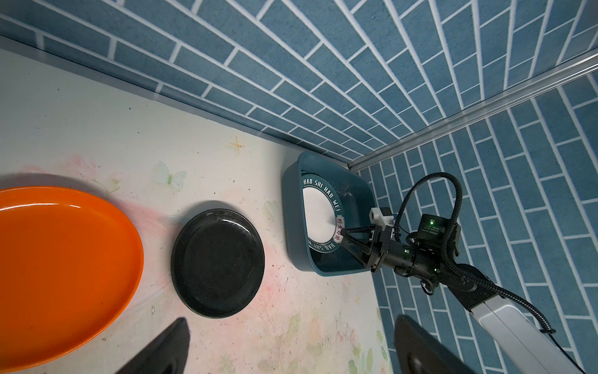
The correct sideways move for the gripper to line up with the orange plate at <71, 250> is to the left.
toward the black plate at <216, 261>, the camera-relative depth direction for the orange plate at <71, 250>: farther
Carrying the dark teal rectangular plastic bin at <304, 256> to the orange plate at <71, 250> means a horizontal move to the left in the frame.
